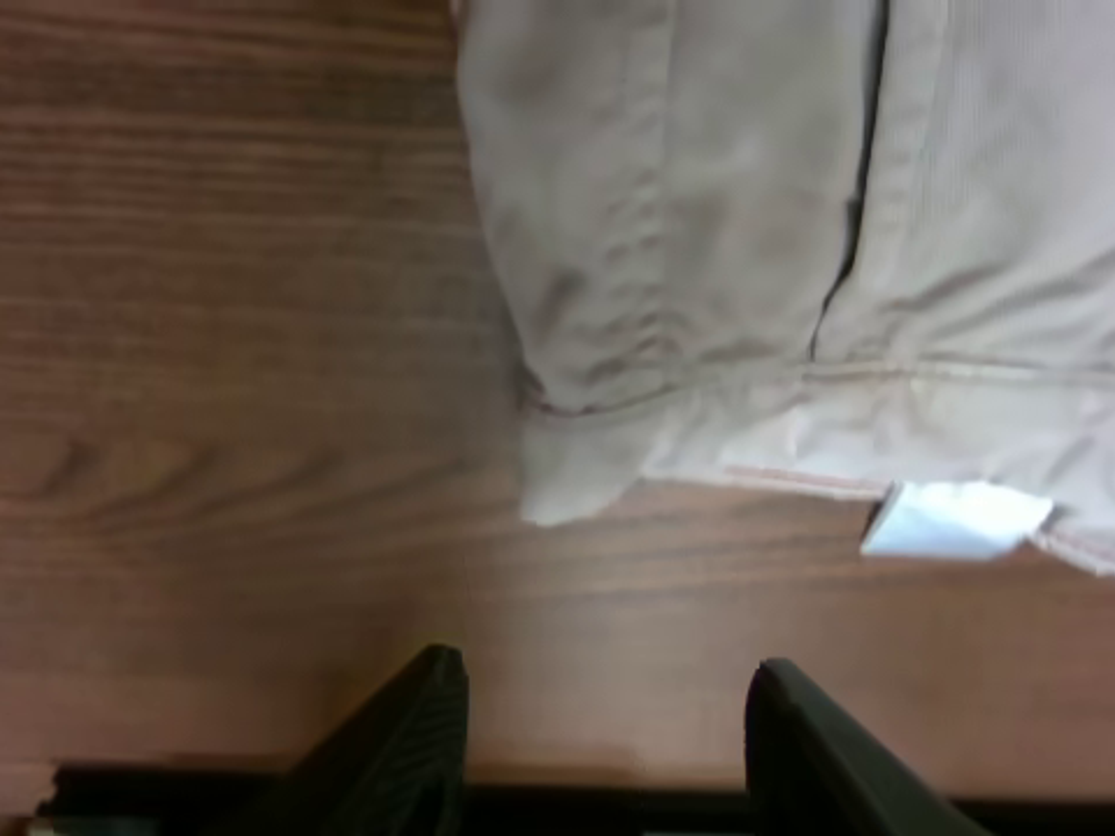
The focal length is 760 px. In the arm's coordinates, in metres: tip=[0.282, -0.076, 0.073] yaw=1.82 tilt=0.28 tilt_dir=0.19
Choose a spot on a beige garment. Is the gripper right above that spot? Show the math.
Beige garment: at (1072, 344)
Where the gripper would land: (616, 373)
Offset right in the image ~ 0.086 m
Offset up in the image ~ 0.006 m
Image right, in the arm's axes = (cos(yaw), sin(yaw)) = (cos(1.82), sin(1.82)) = (-0.247, 0.969)
Image up, in the arm's axes = (-sin(yaw), cos(yaw)) = (-0.969, -0.247)
Move = offset right * image right + offset up * image up = 0.086 * (-0.247, 0.969) + 0.006 * (-0.969, -0.247) = (-0.027, 0.082) m
Goal = tip + move = (0.282, -0.076) + (-0.027, 0.082) = (0.255, 0.006) m
Length of the move = sqrt((-0.027)**2 + 0.082**2) = 0.086 m
Lined up (within 0.02 m)? 0.086 >= 0.02, so no
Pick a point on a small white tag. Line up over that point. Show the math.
Small white tag: at (965, 521)
Where the gripper would land: (616, 373)
Offset right in the image ~ 0.088 m
Offset up in the image ~ -0.053 m
Image right, in the arm's axes = (cos(yaw), sin(yaw)) = (cos(1.82), sin(1.82)) = (-0.247, 0.969)
Image up, in the arm's axes = (-sin(yaw), cos(yaw)) = (-0.969, -0.247)
Move = offset right * image right + offset up * image up = 0.088 * (-0.247, 0.969) + (-0.053) * (-0.969, -0.247) = (0.030, 0.098) m
Goal = tip + move = (0.282, -0.076) + (0.030, 0.098) = (0.312, 0.022) m
Length of the move = sqrt(0.030**2 + 0.098**2) = 0.102 m
Lined up to begin with (within 0.02 m)? 0.102 >= 0.02, so no
